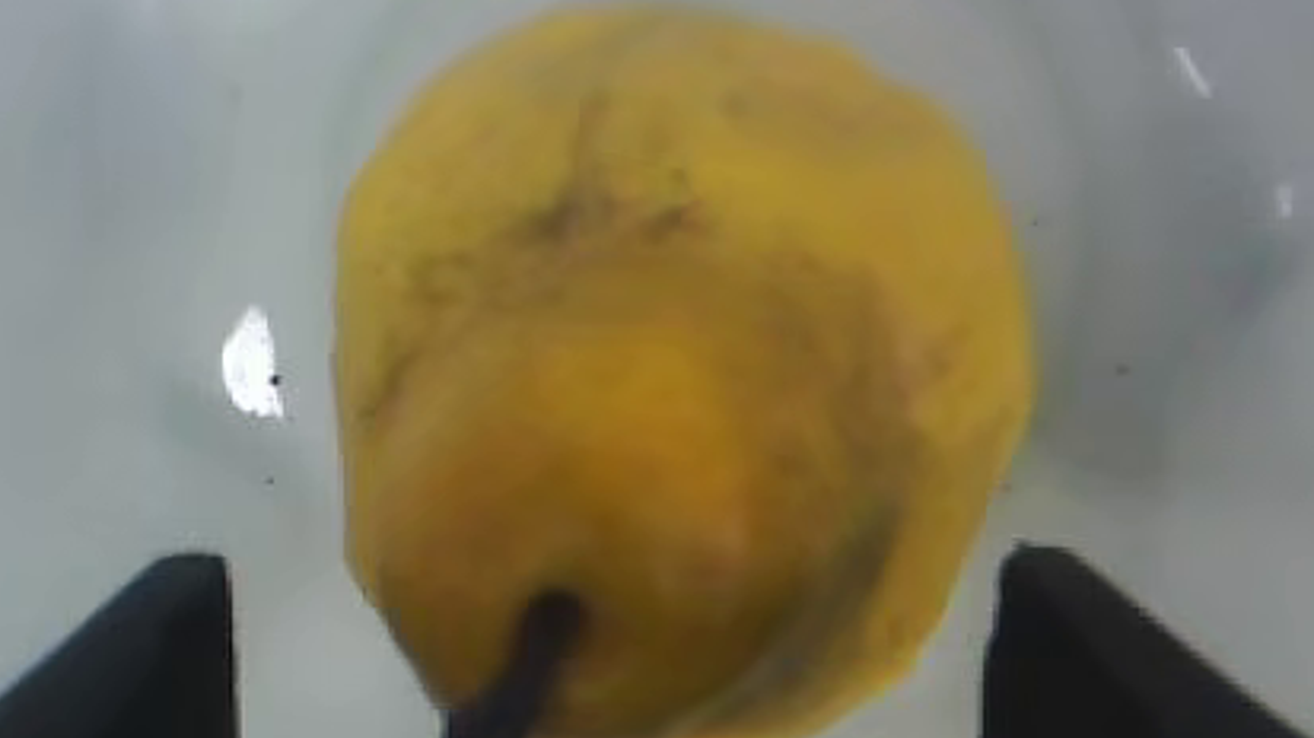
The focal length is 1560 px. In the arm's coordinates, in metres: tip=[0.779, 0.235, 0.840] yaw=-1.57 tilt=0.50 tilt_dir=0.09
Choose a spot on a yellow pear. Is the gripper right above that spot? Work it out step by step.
Yellow pear: pixel (682, 380)
Where the gripper would land: (610, 663)
Gap right in the image ≈ 0.005 m
Gap up in the image ≈ 0.021 m
Image right, in the arm's axes = (cos(yaw), sin(yaw)) = (cos(-1.57), sin(-1.57)) = (0.001, -1.000)
Image up, in the arm's axes = (-sin(yaw), cos(yaw)) = (1.000, 0.001)
Move = gap right × image right + gap up × image up = 0.005 × (0.001, -1.000) + 0.021 × (1.000, 0.001) = (0.021, -0.005) m
Target = tip + move = (0.779, 0.235) + (0.021, -0.005) = (0.800, 0.230) m
Distance to move = √(0.021² + (-0.005)²) = 0.022 m
Lined up (within 0.02 m)? 0.022 ≥ 0.02, so no
